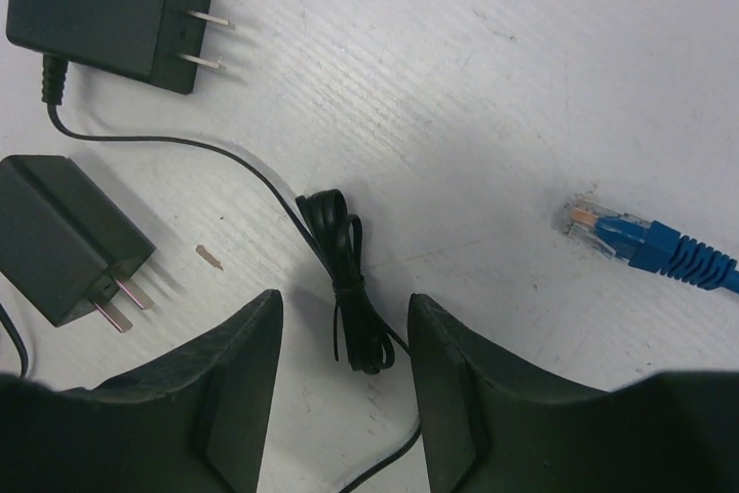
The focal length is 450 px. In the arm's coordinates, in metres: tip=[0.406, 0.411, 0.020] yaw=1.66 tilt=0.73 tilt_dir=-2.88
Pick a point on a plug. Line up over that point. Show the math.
Plug: at (43, 223)
Where the gripper would land: (343, 300)
Error right in the picture ≈ -0.095 m
Error up in the picture ≈ 0.027 m
Picture right, in the arm's axes = (cos(yaw), sin(yaw)) = (cos(1.66), sin(1.66)) = (-0.089, 0.996)
Picture up, in the arm's axes = (-sin(yaw), cos(yaw)) = (-0.996, -0.089)
Move = error right * picture right + error up * picture up = -0.095 * (-0.089, 0.996) + 0.027 * (-0.996, -0.089) = (-0.018, -0.097) m
Target = tip + move = (0.406, 0.411) + (-0.018, -0.097) = (0.388, 0.314) m
Length of the move = sqrt((-0.018)^2 + (-0.097)^2) = 0.099 m
Lined up already (within 0.02 m)? 0.099 >= 0.02, so no
